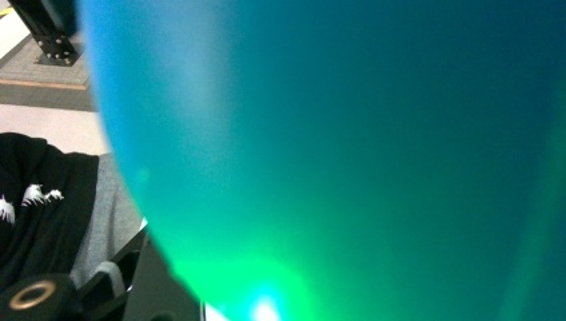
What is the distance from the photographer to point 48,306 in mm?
56

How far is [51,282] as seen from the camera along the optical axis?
0.200ft

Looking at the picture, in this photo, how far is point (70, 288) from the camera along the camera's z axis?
6.1 centimetres

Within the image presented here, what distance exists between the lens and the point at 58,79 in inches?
49.09

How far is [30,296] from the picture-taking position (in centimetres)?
5.8

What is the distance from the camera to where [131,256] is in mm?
79
